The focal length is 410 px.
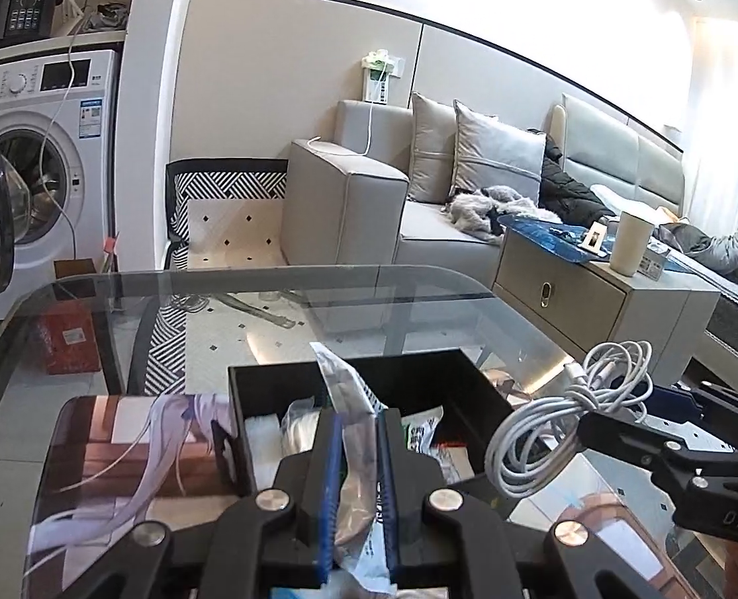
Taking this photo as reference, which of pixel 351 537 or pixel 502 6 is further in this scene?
pixel 502 6

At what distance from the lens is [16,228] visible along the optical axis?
2.439 ft

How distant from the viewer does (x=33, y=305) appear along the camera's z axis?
0.386 metres

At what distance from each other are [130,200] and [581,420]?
123.6cm

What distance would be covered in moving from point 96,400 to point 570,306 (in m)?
0.904

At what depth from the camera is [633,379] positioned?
0.184 metres

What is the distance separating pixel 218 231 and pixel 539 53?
1.973 metres

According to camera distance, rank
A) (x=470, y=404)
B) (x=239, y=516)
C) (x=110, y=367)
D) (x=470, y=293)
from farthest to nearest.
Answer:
(x=470, y=293)
(x=110, y=367)
(x=470, y=404)
(x=239, y=516)

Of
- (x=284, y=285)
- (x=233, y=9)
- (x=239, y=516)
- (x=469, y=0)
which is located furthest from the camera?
(x=469, y=0)

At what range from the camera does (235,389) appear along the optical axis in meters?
0.228

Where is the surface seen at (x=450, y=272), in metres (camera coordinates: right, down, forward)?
(0.138, -0.047, 0.679)

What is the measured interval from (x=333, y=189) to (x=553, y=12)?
192.7cm

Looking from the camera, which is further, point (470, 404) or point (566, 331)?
point (566, 331)

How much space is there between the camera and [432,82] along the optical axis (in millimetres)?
1718

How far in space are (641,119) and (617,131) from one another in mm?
629

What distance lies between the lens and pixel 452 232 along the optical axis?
129.0cm

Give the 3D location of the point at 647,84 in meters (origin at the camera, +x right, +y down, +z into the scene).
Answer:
(2.142, -1.679, 2.254)

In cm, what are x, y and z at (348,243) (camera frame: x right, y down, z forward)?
(-5.6, -15.5, 111.8)

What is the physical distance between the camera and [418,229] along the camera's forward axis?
126.6cm

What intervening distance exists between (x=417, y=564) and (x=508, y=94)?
7.412ft

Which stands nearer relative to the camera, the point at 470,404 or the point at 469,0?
the point at 470,404

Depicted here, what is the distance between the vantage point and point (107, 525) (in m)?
0.186

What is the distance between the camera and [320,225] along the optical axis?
4.124 ft
